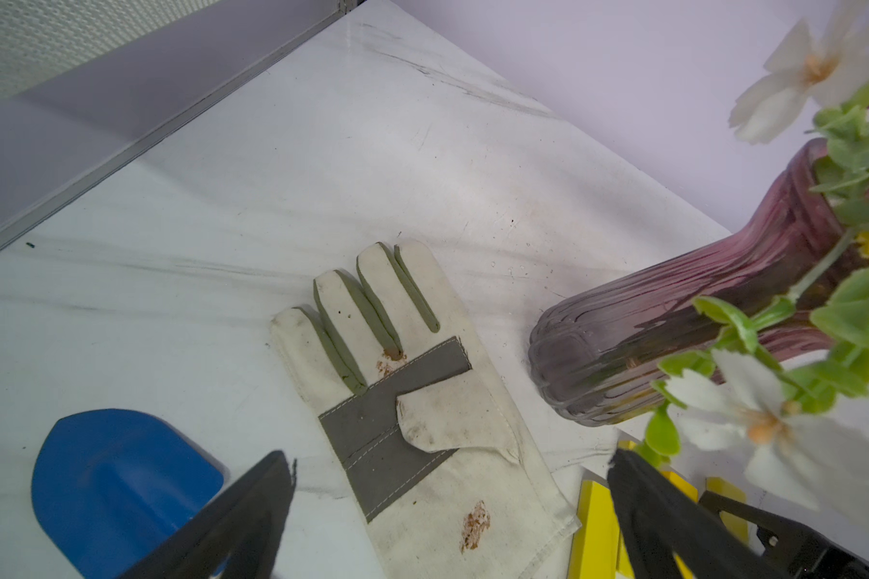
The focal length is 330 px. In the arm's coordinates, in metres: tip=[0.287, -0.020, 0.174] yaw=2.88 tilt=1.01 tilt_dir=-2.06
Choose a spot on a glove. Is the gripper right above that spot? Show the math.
Glove: pixel (465, 507)
Spot straight below the gripper: (380, 475)
Offset right in the picture ≈ 0.063 m
Offset up in the picture ≈ -0.019 m
Picture right, in the arm's axes = (cos(yaw), sin(yaw)) = (cos(2.88), sin(2.88)) = (-0.966, 0.259)
Picture up, in the arm's axes = (-sin(yaw), cos(yaw)) = (-0.259, -0.966)
Move = offset right × picture right + offset up × picture up = 0.063 × (-0.966, 0.259) + (-0.019) × (-0.259, -0.966) = (-0.056, 0.035) m
Target = tip + move = (0.287, -0.020) + (-0.056, 0.035) = (0.231, 0.015) m
Length of the move = √((-0.056)² + 0.035²) = 0.066 m
Lined up (within 0.02 m)? 0.066 ≥ 0.02, so no
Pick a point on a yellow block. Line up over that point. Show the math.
Yellow block: pixel (594, 553)
Spot straight below the gripper: (380, 475)
Offset right in the picture ≈ 0.160 m
Offset up in the picture ≈ -0.048 m
Picture right, in the arm's axes = (cos(yaw), sin(yaw)) = (cos(2.88), sin(2.88)) = (-0.966, 0.259)
Picture up, in the arm's axes = (-sin(yaw), cos(yaw)) = (-0.259, -0.966)
Move = offset right × picture right + offset up × picture up = 0.160 × (-0.966, 0.259) + (-0.048) × (-0.259, -0.966) = (-0.142, 0.088) m
Target = tip + move = (0.287, -0.020) + (-0.142, 0.088) = (0.145, 0.068) m
Length of the move = √((-0.142)² + 0.088²) = 0.167 m
Lined up before moving (within 0.02 m)? 0.167 ≥ 0.02, so no
